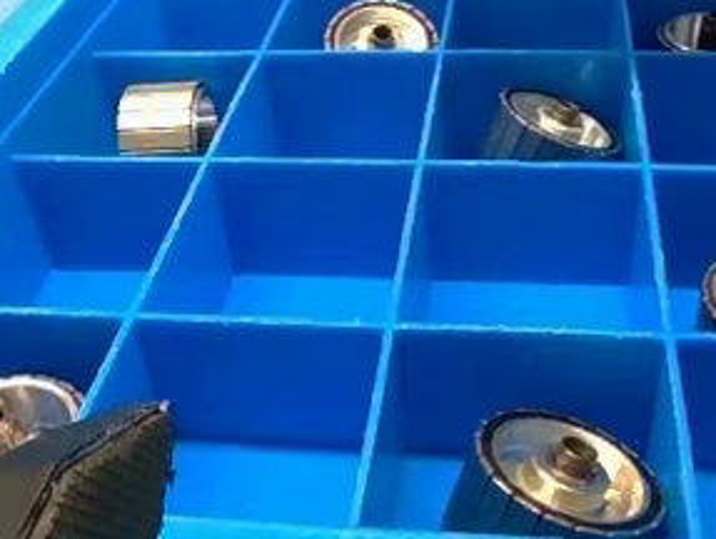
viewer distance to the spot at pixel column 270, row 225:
23.4cm
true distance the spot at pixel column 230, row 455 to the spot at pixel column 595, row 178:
9.7cm
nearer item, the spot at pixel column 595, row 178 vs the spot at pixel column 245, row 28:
the spot at pixel column 595, row 178
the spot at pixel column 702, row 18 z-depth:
28.2cm
